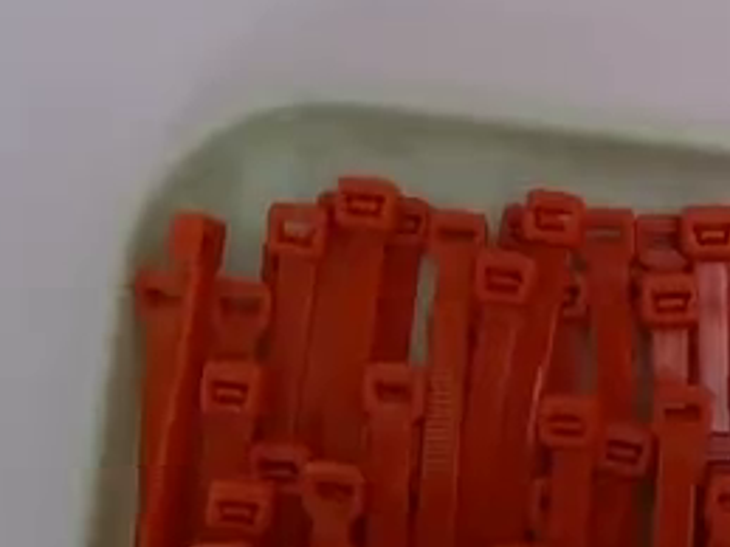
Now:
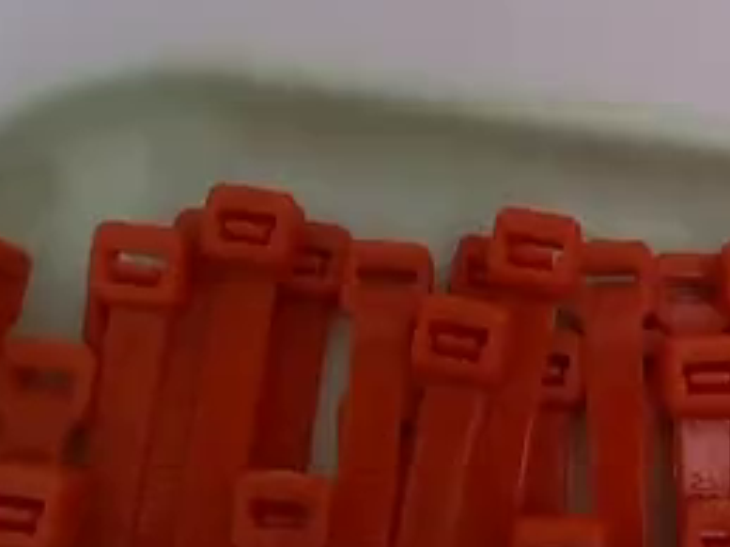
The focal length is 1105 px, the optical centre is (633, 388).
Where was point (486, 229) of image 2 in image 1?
[521, 202]
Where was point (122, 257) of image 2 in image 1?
[286, 225]
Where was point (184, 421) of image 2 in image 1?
[330, 332]
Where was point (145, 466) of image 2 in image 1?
[306, 361]
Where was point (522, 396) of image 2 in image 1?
[547, 314]
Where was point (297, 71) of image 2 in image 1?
[394, 95]
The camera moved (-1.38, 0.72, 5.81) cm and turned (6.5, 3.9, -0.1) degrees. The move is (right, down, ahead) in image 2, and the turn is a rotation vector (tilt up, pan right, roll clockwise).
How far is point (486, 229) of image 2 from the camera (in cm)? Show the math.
Match in image 1: (521, 202)
Lens distortion: small
Corrected for the turn = (521, 202) rotated by (-6.5, -3.9, 0.1) degrees = (446, 328)
Parallax in y = 328 − 229 = 99 px
Pixels from centre = 328 − 388 = -60 px
Depth = (focal length × move down − pixels from centre × move ahead) / parallax = (1105 × 0.72 − (-60) × 5.81) / 99 = (795.6 − (-348.6)) / 99 = 1144.2 / 99 = 11.6 cm
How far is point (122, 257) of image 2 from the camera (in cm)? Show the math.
Match in image 1: (286, 225)
Lens distortion: small
Corrected for the turn = (286, 225) rotated by (-6.5, -3.9, 0.1) degrees = (206, 349)
Parallax in y = 349 − 257 = 92 px
Pixels from centre = 349 − 388 = -39 px
Depth = (focal length × move down − pixels from centre × move ahead) / parallax = (1105 × 0.72 − (-39) × 5.81) / 92 = (795.6 − (-226.59)) / 92 = 1022.19 / 92 = 11.1 cm
